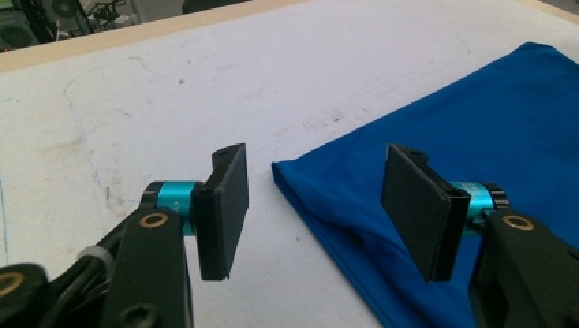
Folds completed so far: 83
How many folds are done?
83 folds have been completed so far.
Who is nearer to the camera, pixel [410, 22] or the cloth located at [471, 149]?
cloth located at [471, 149]
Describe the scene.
A black two-fingered gripper with teal metallic parts is held open over a scuffed white tabletop. A piece of blue fabric lies on the right, with one corner pointing toward the space between the fingers. Some dark equipment is visible beyond the table's edge at the top left.
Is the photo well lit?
Yes, the lighting is fairly even and bright enough to see the table and gripper clearly.
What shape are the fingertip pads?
Flat and roughly rectangular
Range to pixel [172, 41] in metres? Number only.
0.326
